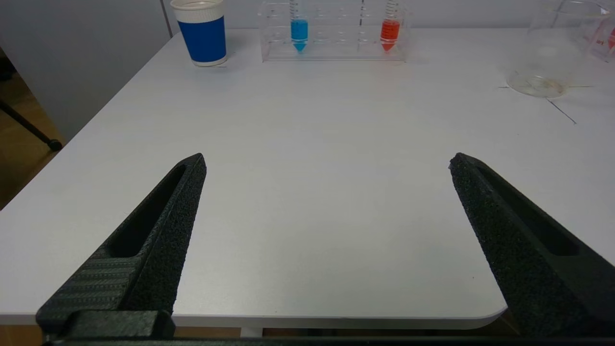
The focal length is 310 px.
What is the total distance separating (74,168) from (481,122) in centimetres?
46.5

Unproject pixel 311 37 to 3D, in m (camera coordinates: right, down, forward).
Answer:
(0.012, -0.242, 0.561)

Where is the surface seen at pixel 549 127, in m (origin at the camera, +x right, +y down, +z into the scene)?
(0.290, -0.051, 0.363)

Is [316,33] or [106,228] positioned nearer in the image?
[106,228]

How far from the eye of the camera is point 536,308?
0.239 feet

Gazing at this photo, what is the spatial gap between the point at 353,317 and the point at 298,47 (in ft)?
1.45

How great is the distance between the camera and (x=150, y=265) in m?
0.07

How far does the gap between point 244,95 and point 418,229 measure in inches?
11.56

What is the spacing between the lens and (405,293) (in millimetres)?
218

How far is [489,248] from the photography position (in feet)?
0.31

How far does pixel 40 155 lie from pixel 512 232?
229.9 cm

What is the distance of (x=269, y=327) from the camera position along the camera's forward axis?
214 mm

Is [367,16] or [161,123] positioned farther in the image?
[367,16]

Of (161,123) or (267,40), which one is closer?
(161,123)

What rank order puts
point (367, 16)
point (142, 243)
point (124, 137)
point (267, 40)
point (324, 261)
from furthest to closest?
point (367, 16), point (267, 40), point (124, 137), point (324, 261), point (142, 243)

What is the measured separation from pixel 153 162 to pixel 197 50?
0.815ft

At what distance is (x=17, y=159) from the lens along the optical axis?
1.73 m

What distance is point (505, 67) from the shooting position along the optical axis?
0.49m

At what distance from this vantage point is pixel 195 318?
0.21 metres

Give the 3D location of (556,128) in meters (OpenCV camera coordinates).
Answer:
(0.298, -0.050, 0.363)

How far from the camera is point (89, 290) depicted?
0.06 meters

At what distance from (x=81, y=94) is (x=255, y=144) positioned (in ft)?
2.44

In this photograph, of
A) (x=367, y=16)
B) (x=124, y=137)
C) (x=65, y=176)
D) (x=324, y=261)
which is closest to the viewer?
(x=324, y=261)
